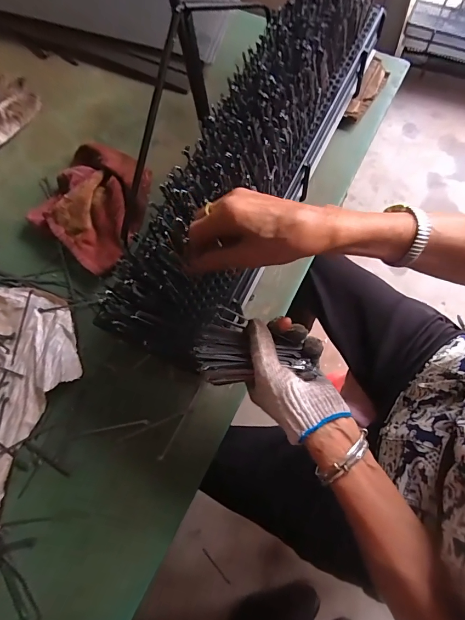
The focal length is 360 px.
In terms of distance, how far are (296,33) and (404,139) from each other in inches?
40.00

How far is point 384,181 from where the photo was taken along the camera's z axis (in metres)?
1.321

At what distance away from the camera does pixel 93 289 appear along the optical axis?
1.839 ft

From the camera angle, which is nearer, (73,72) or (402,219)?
(402,219)

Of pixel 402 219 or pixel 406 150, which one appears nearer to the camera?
pixel 402 219

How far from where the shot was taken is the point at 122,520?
1.468 ft

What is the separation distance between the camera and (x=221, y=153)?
0.446 meters

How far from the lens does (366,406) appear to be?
56.6 centimetres

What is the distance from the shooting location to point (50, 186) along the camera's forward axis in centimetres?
64.2

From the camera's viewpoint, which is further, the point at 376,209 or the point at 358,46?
the point at 376,209

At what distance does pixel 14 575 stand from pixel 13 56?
2.815ft

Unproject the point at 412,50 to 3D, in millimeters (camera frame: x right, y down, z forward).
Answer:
(675, -959, 1321)

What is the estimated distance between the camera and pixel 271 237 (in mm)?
310

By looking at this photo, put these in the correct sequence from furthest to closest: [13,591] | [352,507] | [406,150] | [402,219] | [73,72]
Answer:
[406,150], [73,72], [13,591], [402,219], [352,507]

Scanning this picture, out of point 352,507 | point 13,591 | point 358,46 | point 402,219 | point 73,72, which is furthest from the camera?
point 73,72

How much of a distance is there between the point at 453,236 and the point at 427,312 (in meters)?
0.236

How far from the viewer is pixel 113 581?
42.2 centimetres

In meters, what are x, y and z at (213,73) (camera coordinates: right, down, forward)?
(-0.027, -0.410, 0.660)

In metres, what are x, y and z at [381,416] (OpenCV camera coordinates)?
(0.223, 0.158, 0.501)

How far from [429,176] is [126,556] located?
1395 millimetres

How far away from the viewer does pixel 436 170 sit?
1.261 m

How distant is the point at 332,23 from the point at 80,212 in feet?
1.436

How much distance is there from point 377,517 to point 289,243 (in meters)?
0.249
